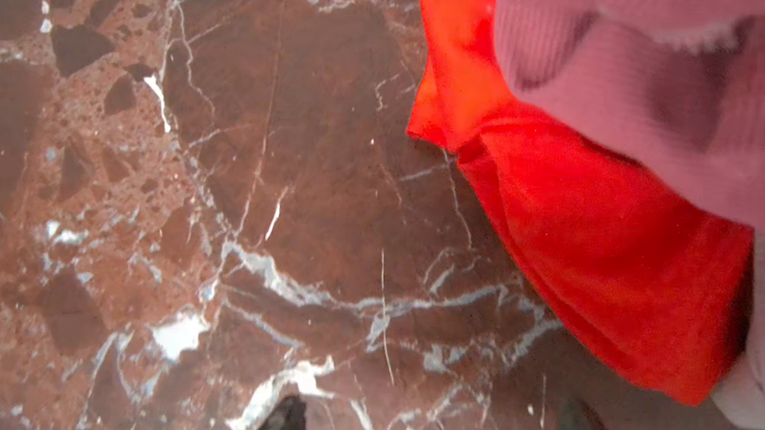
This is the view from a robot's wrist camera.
**Question:** Going 1 centimetre along the direction the fingers point: short of the red cloth near x=637, y=266 still?
**Answer:** yes

**Question:** left/right distance from the fingertips to the red cloth near x=637, y=266
**Answer:** 5.8 centimetres to the right

